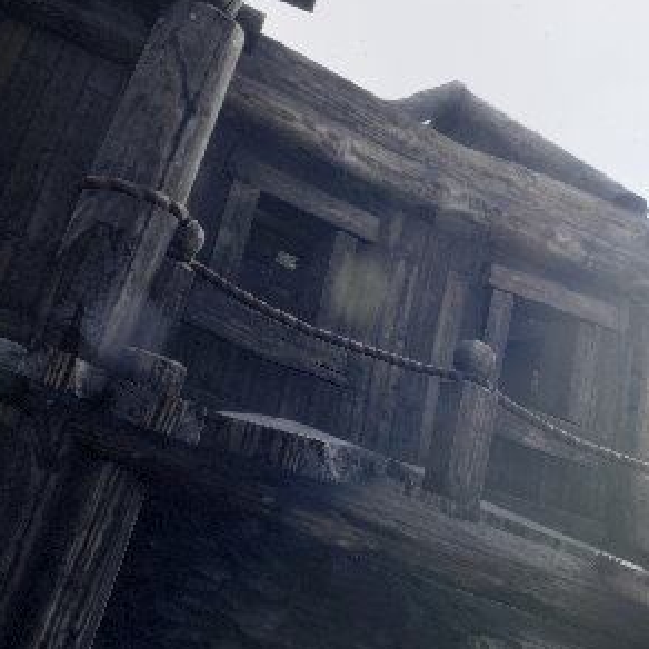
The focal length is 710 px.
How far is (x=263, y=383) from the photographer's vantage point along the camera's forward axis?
17.9 feet

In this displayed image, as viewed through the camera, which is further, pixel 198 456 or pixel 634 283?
pixel 634 283

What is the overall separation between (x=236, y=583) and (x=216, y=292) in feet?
6.96

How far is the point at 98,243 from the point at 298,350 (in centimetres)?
279

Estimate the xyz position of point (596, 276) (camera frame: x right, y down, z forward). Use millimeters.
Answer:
(2429, -440, 6673)

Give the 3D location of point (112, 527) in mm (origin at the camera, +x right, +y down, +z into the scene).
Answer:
(-825, 782, 2698)

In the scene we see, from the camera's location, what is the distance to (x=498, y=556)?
3277mm

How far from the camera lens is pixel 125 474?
2.75 meters

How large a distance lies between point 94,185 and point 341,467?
5.01 feet

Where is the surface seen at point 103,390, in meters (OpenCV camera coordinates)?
(-0.85, 0.25, 2.67)

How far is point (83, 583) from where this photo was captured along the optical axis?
103 inches

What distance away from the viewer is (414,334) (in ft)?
19.6

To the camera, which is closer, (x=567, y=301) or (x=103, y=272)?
(x=103, y=272)

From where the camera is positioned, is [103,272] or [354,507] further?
[354,507]

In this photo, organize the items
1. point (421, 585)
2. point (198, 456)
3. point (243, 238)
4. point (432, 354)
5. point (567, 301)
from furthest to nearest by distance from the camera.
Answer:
point (567, 301), point (432, 354), point (243, 238), point (421, 585), point (198, 456)

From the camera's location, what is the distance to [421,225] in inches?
242

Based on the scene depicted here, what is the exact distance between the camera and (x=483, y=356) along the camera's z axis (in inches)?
140

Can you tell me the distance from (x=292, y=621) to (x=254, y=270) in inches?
210

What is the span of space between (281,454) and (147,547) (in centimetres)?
277

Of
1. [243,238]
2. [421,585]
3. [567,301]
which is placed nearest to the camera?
[421,585]

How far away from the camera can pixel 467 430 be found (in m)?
3.43

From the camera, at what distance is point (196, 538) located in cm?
507

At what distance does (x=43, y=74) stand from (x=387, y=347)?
3390 mm
